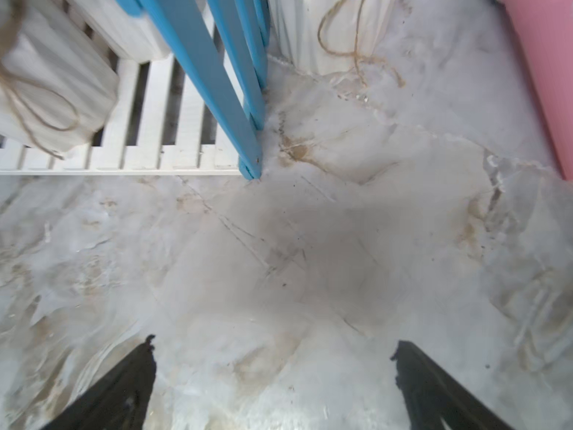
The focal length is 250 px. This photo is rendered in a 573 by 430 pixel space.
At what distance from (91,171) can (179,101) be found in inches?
3.40

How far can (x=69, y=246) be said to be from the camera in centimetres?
19.1

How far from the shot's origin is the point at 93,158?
18.8cm

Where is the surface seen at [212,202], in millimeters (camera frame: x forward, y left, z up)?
(186, 56, 9)

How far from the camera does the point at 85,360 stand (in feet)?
0.568

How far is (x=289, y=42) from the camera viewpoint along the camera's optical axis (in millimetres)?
180

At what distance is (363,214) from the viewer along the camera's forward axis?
0.569 ft

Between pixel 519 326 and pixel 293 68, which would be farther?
pixel 293 68

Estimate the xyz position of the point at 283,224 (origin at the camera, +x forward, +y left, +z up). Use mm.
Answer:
(178, 2, -6)

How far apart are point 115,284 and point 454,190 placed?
0.820 ft

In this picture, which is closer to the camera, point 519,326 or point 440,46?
point 519,326

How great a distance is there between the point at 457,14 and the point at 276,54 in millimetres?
142

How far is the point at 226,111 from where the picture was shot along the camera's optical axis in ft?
0.379

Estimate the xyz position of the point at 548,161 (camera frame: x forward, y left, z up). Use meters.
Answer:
(0.168, -0.170, 0.032)

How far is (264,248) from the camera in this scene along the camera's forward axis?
17.6cm

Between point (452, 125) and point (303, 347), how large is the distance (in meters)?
0.175

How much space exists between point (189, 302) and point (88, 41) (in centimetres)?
19.3

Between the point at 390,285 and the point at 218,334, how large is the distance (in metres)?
0.118

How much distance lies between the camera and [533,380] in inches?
5.77

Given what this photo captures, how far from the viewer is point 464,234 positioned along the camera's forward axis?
16.5 cm

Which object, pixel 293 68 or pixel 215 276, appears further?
pixel 293 68
